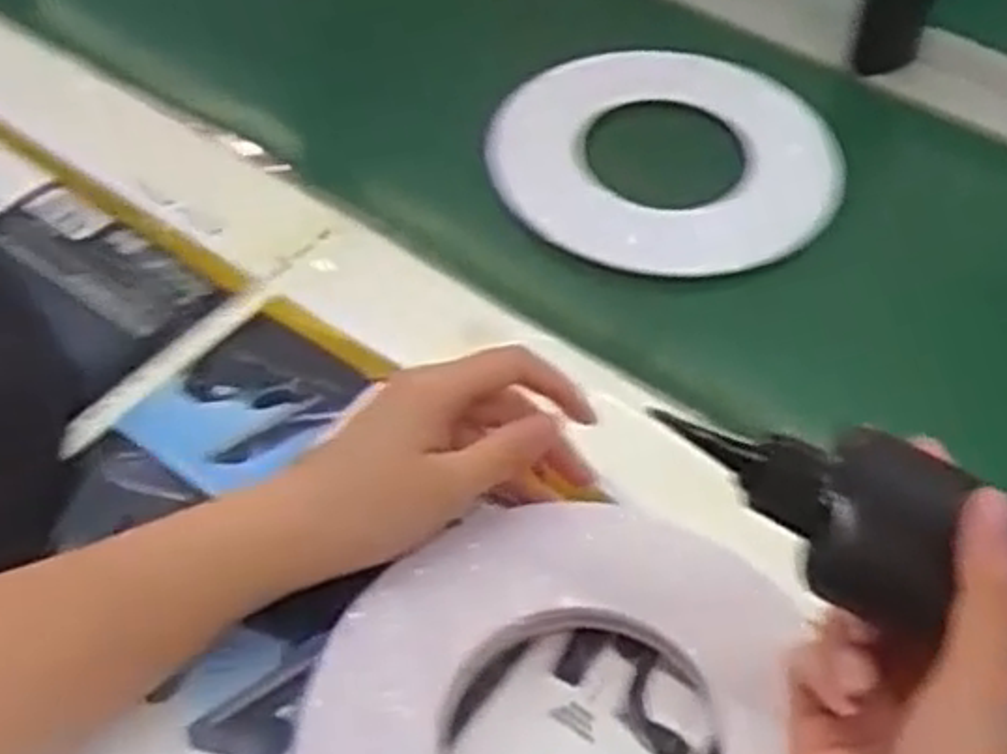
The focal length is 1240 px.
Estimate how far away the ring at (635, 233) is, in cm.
72.1
